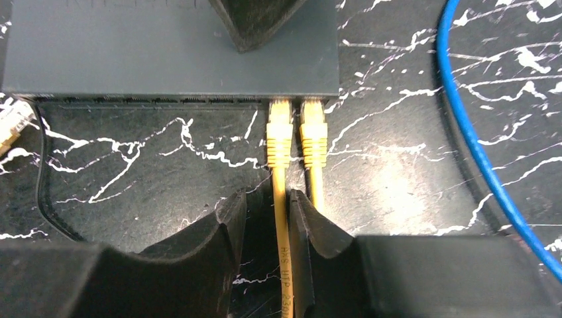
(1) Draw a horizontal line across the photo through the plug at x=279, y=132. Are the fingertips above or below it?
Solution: In the photo, the fingertips are below the plug at x=279, y=132.
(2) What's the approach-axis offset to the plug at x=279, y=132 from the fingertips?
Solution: 2.5 cm from the fingertips.
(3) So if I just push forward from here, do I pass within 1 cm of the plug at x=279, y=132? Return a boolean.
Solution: False
